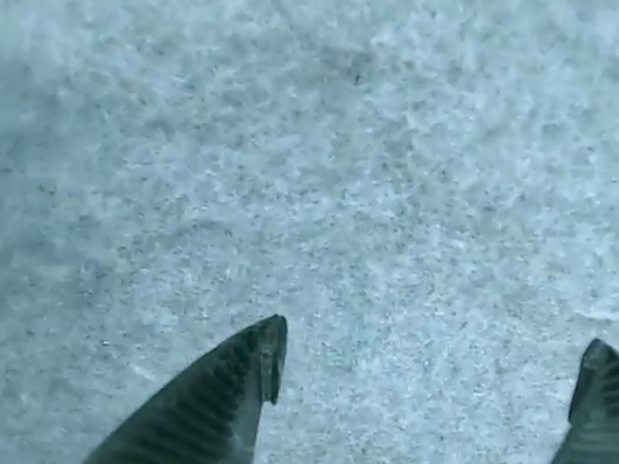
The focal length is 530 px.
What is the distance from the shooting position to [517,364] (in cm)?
17.3

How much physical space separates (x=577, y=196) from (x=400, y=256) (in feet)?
0.19

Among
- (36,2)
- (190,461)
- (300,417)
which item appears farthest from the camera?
(300,417)

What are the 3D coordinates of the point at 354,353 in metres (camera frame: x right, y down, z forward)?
(0.015, 0.040, 0.171)

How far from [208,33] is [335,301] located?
88 mm

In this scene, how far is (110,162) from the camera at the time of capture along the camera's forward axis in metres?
0.16

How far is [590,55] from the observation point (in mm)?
154

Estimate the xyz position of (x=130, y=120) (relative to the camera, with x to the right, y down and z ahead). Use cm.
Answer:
(-5.1, -3.2, 15.5)

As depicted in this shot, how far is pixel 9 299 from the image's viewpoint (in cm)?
16.6

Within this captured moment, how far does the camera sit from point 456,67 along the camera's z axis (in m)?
0.15

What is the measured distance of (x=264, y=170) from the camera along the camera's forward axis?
0.16m

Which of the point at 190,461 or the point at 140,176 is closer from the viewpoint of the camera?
the point at 190,461

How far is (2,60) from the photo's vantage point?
0.15m

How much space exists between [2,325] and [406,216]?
0.13 metres

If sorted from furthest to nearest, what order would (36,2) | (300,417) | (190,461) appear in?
(300,417)
(36,2)
(190,461)

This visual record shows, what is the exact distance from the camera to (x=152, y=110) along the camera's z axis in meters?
0.15

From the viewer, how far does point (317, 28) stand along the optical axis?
15.1 cm

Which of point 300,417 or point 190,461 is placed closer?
point 190,461

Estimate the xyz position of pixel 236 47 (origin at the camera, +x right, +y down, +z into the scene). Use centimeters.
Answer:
(-2.1, -5.2, 15.2)

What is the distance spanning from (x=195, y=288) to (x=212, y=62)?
0.07 m

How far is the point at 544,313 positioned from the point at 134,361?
0.435 ft

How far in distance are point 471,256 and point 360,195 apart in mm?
41
